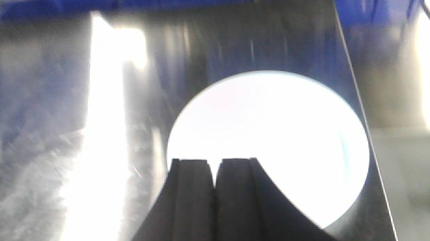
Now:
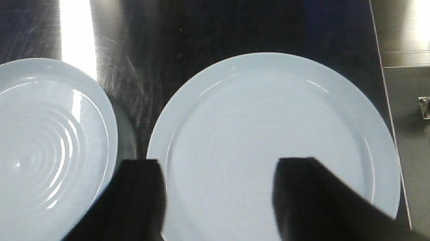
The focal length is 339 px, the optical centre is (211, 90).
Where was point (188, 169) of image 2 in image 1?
[200, 155]
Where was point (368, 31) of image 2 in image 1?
[344, 61]
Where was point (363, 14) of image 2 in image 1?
[340, 50]
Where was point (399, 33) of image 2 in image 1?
[406, 106]
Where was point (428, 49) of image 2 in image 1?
out of view
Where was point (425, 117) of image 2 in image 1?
out of view
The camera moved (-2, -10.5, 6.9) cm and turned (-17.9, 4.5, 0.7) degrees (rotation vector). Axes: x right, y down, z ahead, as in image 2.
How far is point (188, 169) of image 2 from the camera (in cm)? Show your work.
Match in image 1: (200, 155)
Lens distortion: small
Without the rotation = (200, 155) rotated by (17.9, -4.5, -0.7) degrees = (173, 48)
Parallax in y = 48 - 169 = -121 px
Pixels from centre = 48 - 90 = -42 px
Depth = (focal length · move down - pixels from centre · move ahead) / parallax = (339 · (-10.5) - (-42) · 6.9) / (-121) = (-3559.5 - (-289.8)) / (-121) = -3269.7 / (-121) = 27.0 cm
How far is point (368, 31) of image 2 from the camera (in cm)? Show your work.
Match in image 1: (344, 61)
Lens distortion: small
Without the rotation = (344, 61) rotated by (17.9, -4.5, -0.7) degrees = (322, -52)
Parallax in y = -52 - 31 = -83 px
Pixels from centre = -52 - 90 = -142 px
Depth = (focal length · move down - pixels from centre · move ahead) / parallax = (339 · (-10.5) - (-142) · 6.9) / (-83) = (-3559.5 - (-979.8)) / (-83) = -2579.7 / (-83) = 31.1 cm
